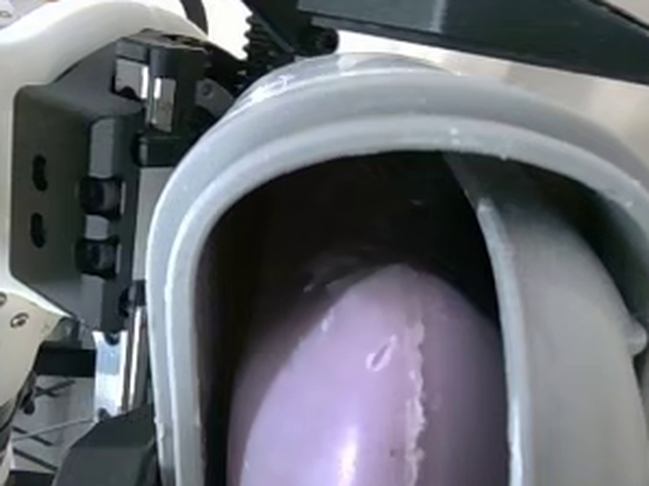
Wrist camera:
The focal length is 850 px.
Can you tell if the spot at [613, 11] is more than 2.3 inches away from the camera?
(1) No
(2) Yes
Answer: 2
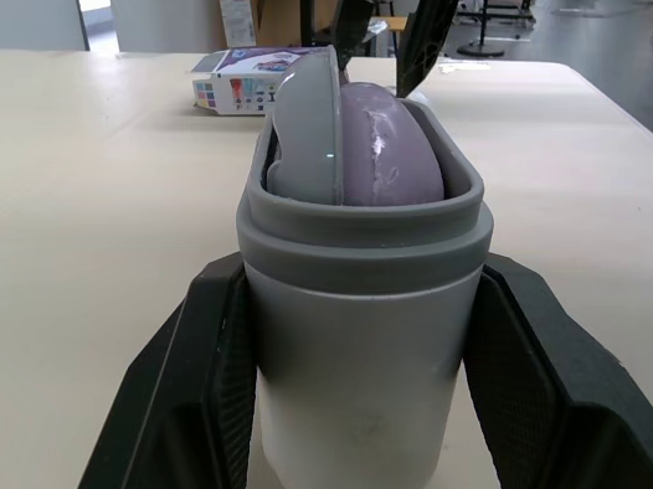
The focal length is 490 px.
Can you tell if the grey soap case seen at [360, 348] is more than 1 inch away from the camera?
(1) Yes
(2) No
Answer: 1
